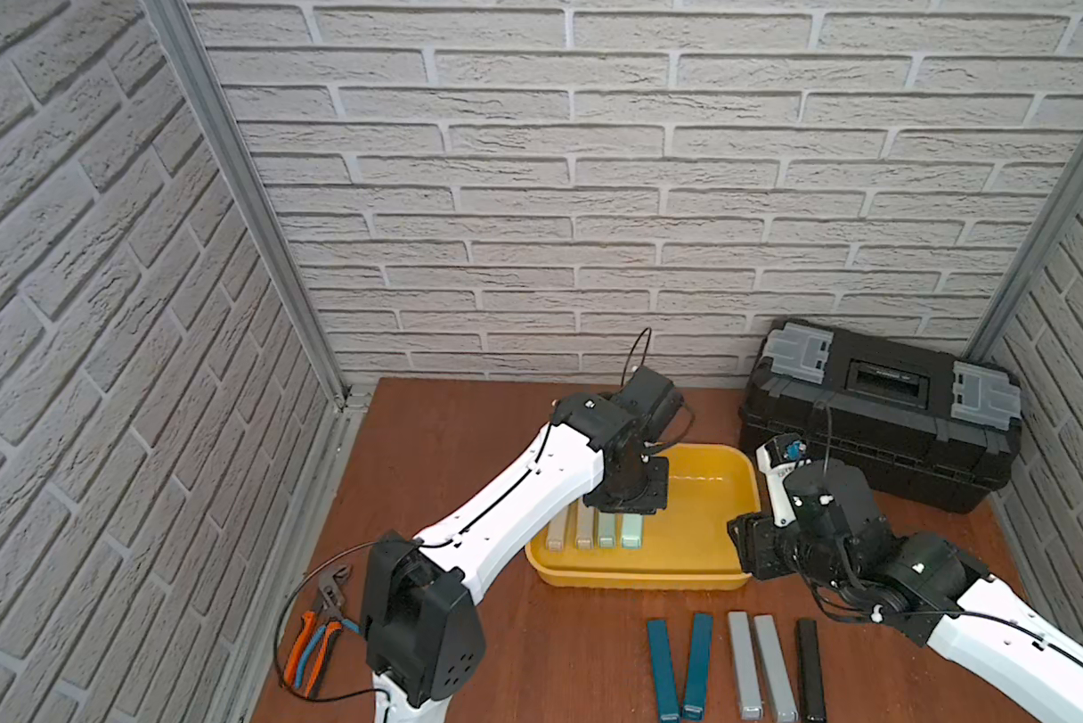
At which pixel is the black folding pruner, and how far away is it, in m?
(808, 631), 0.901 m
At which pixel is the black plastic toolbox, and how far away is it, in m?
(936, 429), 0.957 m
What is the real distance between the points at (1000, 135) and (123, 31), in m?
1.10
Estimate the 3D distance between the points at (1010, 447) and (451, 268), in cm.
90.8
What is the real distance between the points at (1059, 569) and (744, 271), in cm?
67.3
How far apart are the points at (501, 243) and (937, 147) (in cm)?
65.8
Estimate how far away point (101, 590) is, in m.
0.69
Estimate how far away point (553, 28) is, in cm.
79.3
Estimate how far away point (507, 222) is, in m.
1.01
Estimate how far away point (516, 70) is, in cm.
83.3
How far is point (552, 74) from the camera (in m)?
0.84
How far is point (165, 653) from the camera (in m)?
0.80
